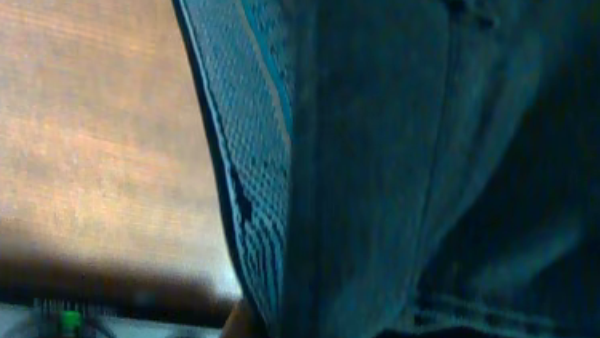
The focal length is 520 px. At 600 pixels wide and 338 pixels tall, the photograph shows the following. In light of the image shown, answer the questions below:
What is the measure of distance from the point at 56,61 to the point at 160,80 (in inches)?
2.13

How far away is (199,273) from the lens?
0.328 meters

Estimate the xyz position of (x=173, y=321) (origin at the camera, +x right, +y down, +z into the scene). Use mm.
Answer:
(-76, 90, 312)

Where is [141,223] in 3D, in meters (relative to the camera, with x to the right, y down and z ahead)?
(-0.094, 0.032, 0.306)

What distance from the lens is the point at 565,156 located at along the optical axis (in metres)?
0.334

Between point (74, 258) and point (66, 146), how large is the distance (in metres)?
0.068

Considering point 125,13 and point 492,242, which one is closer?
point 125,13

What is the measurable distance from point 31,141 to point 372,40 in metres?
0.188

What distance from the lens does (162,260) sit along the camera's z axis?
0.317 meters

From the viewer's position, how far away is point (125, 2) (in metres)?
0.265

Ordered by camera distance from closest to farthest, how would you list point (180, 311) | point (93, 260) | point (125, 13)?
point (125, 13) < point (93, 260) < point (180, 311)

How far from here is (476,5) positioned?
310 mm

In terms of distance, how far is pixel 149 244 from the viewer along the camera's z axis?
31.2 centimetres

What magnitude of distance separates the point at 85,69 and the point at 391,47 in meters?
0.163

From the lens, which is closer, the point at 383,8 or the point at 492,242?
the point at 383,8

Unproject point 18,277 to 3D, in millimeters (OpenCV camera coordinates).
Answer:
(-161, 62, 294)

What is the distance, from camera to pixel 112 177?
0.292 metres

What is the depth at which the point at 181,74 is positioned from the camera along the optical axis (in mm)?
286

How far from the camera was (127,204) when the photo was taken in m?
0.300

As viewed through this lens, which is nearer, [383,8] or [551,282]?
[383,8]

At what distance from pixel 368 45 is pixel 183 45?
10.1 centimetres

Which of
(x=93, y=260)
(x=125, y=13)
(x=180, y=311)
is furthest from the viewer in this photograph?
(x=180, y=311)
